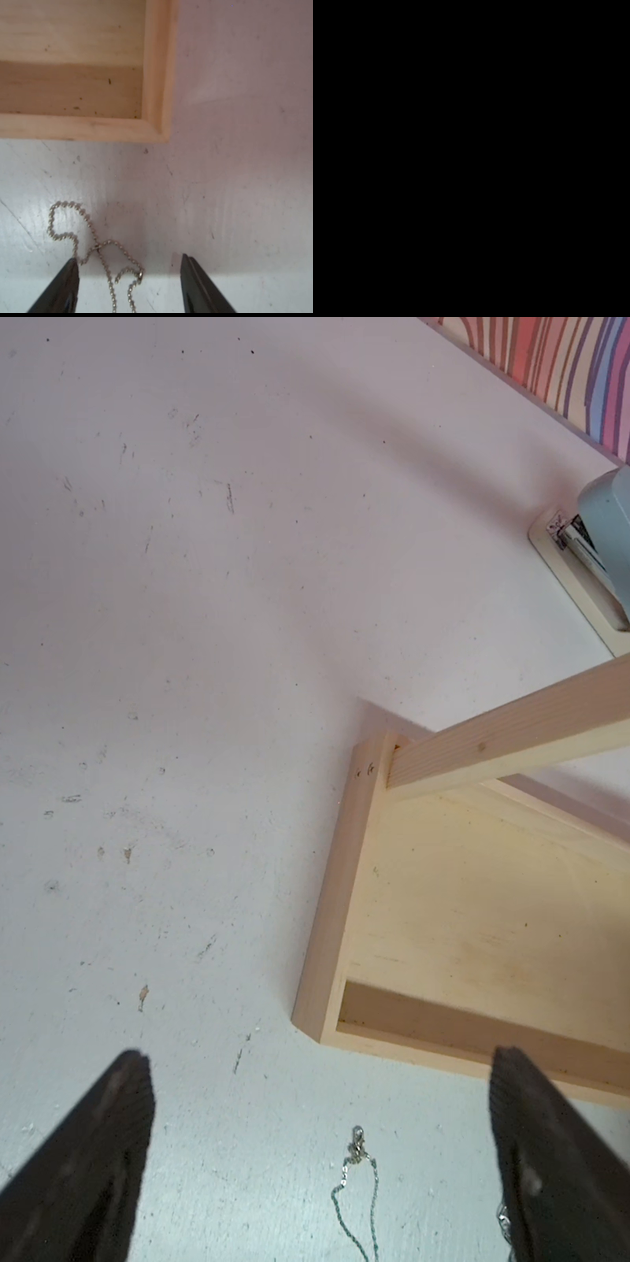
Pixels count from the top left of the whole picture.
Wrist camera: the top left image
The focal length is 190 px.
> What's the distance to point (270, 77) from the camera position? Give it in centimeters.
10.4 cm
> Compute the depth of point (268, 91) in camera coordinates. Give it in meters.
0.105 m
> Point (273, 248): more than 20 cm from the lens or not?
no
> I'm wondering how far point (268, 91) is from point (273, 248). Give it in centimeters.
8.3 cm
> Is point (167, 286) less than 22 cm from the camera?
yes
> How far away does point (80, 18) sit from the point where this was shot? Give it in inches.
3.3 in
